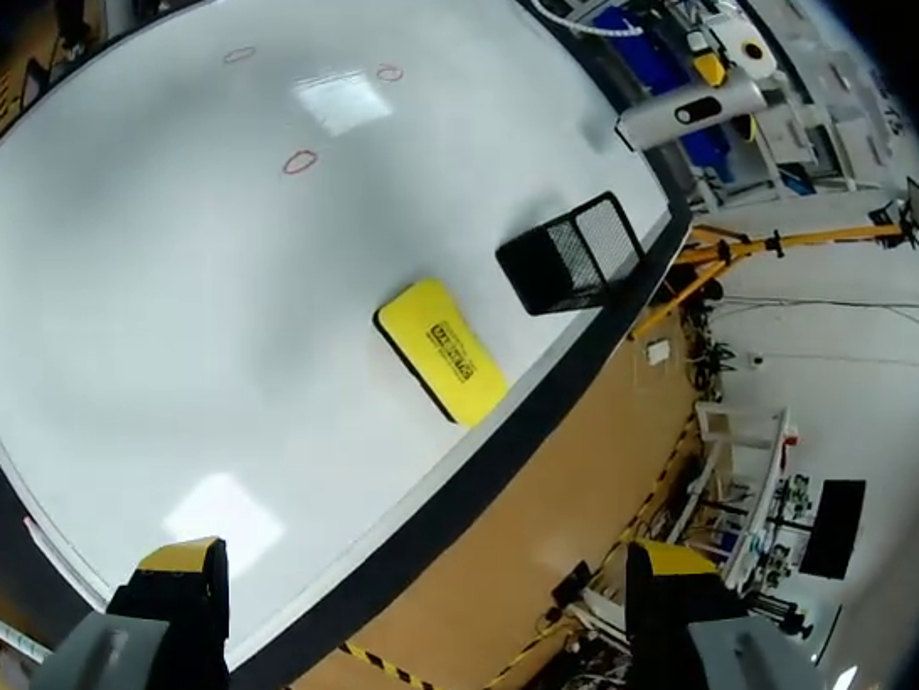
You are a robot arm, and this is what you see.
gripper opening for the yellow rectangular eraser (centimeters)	5
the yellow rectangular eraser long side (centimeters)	11
